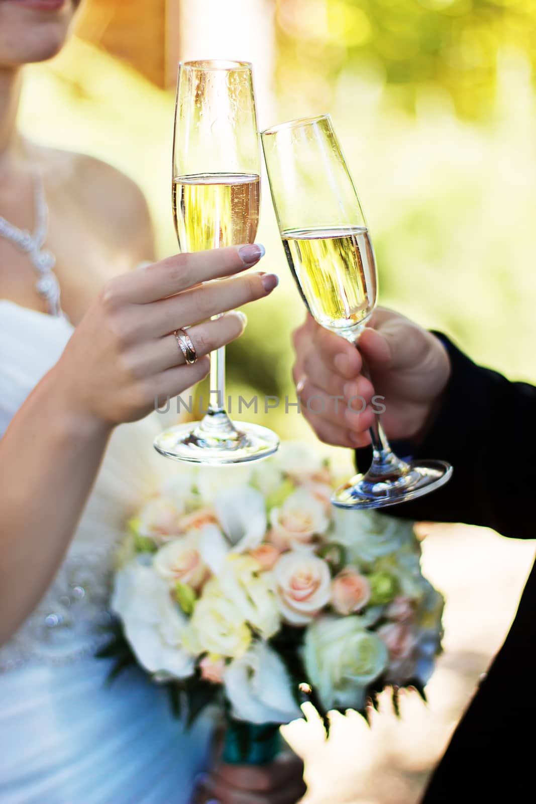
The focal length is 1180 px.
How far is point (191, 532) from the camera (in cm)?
81.9
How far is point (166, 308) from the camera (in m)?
0.67
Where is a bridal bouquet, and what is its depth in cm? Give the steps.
Pixel: (273, 597)
Edges: (119, 556), (439, 642)
Size in pixels = sqrt((439 - 119)**2 + (642 - 556)**2) = 331 px
Physical size ~ 22.1 cm
Depth = focal length * physical size / size in pixels = 1180 * 22.1 / 331 = 78.8 cm
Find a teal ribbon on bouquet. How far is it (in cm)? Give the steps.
Pixel: (250, 742)
Edges: (223, 743), (281, 741)
Size in pixels = sqrt((281 - 223)**2 + (743 - 741)**2) = 58 px
Physical size ~ 3.8 cm
Depth = focal length * physical size / size in pixels = 1180 * 3.8 / 58 = 77.3 cm
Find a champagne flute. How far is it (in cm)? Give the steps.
Pixel: (215, 224)
Edges: (215, 60), (215, 462)
Size in pixels = 462 - 60 = 402 px
Physical size ~ 23.9 cm
Depth = focal length * physical size / size in pixels = 1180 * 23.9 / 402 = 70.2 cm
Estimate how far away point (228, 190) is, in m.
0.69
